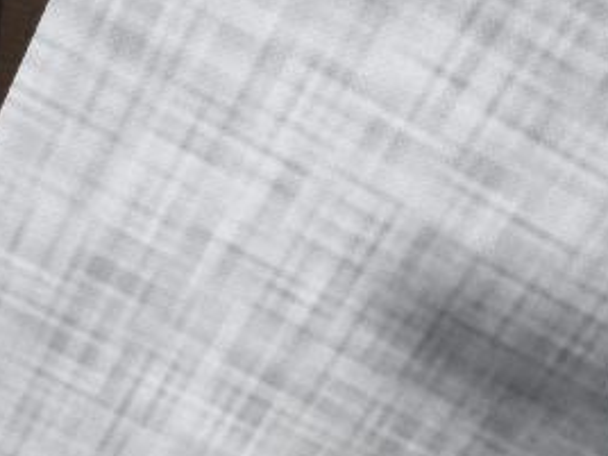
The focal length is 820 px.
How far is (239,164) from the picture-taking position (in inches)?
7.75

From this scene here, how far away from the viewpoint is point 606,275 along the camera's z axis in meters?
0.198

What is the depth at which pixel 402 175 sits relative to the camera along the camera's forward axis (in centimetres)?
19.4

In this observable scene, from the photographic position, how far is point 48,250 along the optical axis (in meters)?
0.209

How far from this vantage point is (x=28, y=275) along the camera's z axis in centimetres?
21.1
